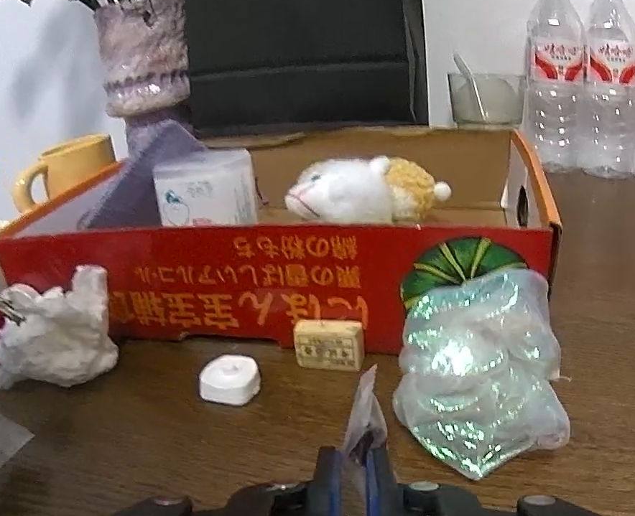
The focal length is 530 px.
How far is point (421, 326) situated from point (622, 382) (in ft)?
0.378

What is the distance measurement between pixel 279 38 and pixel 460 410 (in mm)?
473

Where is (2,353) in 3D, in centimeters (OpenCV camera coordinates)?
(-17.2, 4.6, 25.1)

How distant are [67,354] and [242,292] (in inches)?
3.93

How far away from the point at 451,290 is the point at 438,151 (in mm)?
259

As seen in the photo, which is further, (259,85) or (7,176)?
(7,176)

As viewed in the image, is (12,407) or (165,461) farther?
(12,407)

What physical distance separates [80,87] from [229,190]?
24.48 inches

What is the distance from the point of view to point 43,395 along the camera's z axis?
0.261 meters

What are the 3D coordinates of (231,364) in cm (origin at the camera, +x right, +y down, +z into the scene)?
(-4.2, 5.1, 25.3)

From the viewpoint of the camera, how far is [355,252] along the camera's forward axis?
0.793ft

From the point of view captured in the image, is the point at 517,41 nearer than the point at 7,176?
Yes

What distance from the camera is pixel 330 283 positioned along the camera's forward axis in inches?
9.94

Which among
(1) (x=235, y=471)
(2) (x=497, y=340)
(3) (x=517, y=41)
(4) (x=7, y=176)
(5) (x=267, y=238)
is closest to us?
(2) (x=497, y=340)

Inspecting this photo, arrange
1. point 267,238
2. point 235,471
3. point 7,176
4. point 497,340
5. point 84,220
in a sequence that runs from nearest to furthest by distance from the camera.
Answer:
point 497,340 → point 235,471 → point 267,238 → point 84,220 → point 7,176

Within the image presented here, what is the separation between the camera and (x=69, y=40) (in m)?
0.760

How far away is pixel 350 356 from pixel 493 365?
8.8 centimetres

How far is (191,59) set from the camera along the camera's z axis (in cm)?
58.0

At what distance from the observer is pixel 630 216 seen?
1.394 ft

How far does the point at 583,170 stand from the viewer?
0.553 m

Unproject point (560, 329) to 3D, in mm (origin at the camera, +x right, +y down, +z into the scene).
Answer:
(134, 37, 271)

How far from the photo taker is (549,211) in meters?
0.231

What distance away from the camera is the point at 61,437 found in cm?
22.8
